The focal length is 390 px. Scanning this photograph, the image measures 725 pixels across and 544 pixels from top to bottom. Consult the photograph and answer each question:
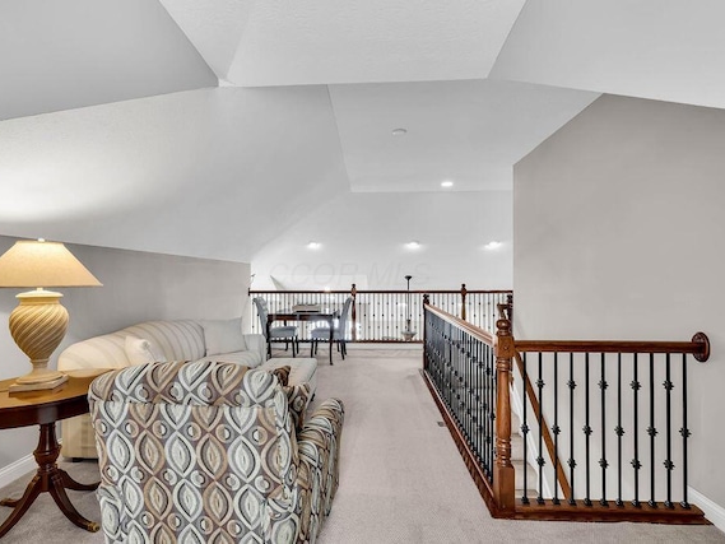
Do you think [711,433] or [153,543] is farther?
[711,433]

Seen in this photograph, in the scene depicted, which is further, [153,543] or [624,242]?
[624,242]

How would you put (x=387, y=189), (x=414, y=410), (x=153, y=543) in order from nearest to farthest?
1. (x=153, y=543)
2. (x=414, y=410)
3. (x=387, y=189)

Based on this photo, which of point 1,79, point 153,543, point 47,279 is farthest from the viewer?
point 47,279

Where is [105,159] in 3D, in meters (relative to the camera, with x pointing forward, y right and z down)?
(2.42, -1.62, -0.71)

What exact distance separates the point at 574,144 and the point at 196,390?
3656 mm

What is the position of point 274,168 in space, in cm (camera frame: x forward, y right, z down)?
(428, -97, -113)

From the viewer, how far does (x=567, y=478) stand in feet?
12.1

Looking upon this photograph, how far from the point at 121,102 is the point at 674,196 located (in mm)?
3251

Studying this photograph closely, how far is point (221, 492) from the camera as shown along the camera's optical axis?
1581 millimetres

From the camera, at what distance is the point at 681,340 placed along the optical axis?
7.95ft

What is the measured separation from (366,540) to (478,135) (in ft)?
12.1

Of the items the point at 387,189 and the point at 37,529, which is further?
the point at 387,189

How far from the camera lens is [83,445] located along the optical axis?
8.88ft

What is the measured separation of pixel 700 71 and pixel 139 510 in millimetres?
2796

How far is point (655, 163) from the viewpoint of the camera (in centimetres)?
262

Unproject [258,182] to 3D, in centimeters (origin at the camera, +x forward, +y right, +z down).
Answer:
(439, -118, -101)

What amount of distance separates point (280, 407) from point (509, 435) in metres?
1.48

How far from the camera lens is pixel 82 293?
3126mm

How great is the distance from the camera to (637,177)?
277 centimetres

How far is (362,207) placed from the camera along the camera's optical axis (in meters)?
7.38

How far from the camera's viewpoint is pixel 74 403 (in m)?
2.00

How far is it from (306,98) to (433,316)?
2.85 metres
